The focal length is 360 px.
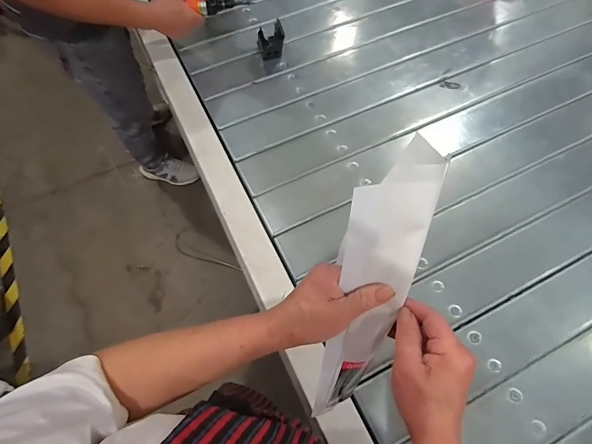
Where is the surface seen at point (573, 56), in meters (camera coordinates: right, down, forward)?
(0.763, -0.454, 0.994)

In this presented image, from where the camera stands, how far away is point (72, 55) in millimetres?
945

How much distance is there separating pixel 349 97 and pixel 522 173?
0.427 meters

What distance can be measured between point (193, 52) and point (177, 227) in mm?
751

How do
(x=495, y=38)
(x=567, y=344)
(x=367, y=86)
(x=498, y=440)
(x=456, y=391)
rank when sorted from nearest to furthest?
(x=456, y=391), (x=498, y=440), (x=567, y=344), (x=367, y=86), (x=495, y=38)

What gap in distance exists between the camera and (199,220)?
1559 mm

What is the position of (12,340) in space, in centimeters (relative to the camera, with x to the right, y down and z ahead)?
(-106.7, 44.4, 135.7)

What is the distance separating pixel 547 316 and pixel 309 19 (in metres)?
0.933

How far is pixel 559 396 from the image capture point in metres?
0.572

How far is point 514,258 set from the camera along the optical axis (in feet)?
2.262

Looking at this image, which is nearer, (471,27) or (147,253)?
(471,27)

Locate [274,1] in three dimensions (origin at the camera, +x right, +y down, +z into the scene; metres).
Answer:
(-0.064, -0.657, 1.075)

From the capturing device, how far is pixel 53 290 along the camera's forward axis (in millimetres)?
1519

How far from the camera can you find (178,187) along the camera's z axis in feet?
5.275

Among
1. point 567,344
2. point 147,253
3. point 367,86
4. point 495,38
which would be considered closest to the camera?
point 567,344

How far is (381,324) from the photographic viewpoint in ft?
1.091

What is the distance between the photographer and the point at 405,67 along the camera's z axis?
92.2 centimetres

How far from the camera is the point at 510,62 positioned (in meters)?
0.970

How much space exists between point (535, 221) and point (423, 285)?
0.278 meters

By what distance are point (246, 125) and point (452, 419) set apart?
2.397ft

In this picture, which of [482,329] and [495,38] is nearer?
[482,329]

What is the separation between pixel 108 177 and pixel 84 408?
156.4cm
